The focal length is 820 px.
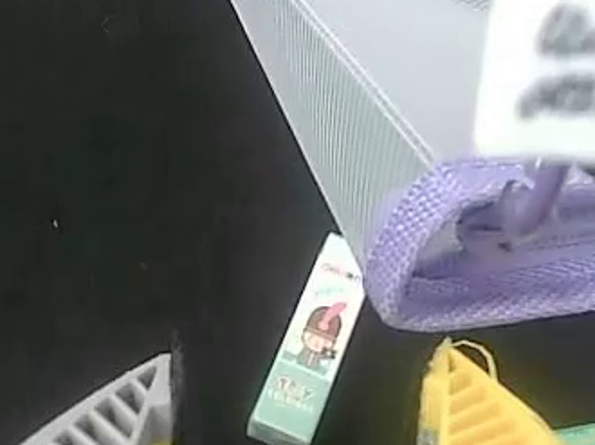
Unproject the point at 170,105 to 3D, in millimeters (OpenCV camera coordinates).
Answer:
(-44, -40, 279)

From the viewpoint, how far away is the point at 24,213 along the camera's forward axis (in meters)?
0.255

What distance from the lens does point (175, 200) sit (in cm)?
26.0

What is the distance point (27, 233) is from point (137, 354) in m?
0.054

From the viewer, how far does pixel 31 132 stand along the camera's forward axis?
0.271m

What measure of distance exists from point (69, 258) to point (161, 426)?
140 mm

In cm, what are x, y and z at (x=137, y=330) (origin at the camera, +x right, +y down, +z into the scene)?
(-4.6, 3.1, 23.7)

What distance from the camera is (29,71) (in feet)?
0.932

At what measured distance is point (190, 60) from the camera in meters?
0.290

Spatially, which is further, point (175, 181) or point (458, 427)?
point (175, 181)

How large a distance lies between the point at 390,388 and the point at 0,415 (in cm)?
10.8

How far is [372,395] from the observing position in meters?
0.231

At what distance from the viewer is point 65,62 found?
28.7 cm

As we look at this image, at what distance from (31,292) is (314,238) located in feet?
0.285

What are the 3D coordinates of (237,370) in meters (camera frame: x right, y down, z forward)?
(-0.017, 0.042, 0.233)

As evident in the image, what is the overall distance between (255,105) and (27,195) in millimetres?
81

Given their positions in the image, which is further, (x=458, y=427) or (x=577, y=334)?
(x=577, y=334)

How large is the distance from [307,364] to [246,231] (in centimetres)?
5.2

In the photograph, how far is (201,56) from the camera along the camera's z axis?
0.955 ft

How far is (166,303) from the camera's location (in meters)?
0.242
